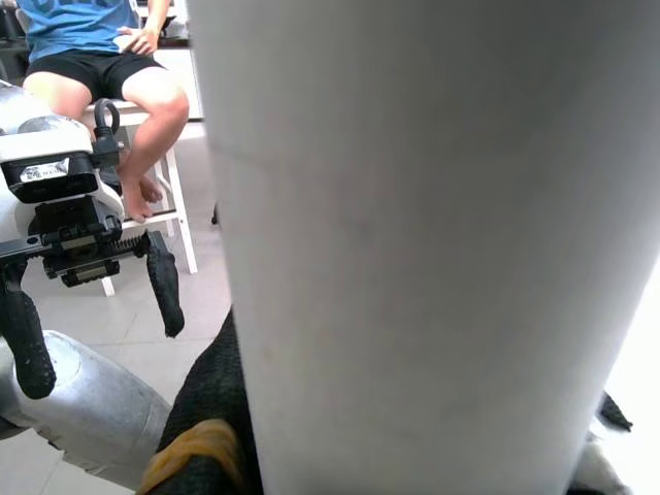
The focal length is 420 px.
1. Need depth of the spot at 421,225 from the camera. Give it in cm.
4.0 centimetres from the camera.
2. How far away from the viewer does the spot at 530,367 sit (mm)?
Close to 48 millimetres.
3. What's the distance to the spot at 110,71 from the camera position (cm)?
Roughly 122.8 centimetres.
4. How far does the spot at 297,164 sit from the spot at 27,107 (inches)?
Somewhere around 13.4 inches.
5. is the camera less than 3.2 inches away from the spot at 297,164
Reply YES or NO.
YES
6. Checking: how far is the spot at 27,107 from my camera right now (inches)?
About 11.5 inches from the camera.
